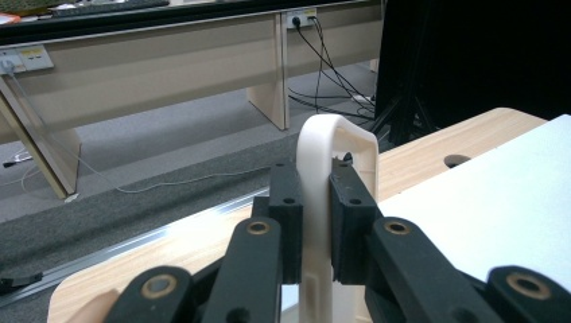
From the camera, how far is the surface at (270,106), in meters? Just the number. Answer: 1.904
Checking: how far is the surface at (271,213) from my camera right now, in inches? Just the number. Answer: 3.1
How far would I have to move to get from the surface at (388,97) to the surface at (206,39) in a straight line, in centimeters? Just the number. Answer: 93.1
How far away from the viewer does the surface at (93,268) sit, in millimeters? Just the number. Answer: 328
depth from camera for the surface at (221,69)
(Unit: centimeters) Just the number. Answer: 150.3
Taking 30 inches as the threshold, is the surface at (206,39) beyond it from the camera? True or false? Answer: true
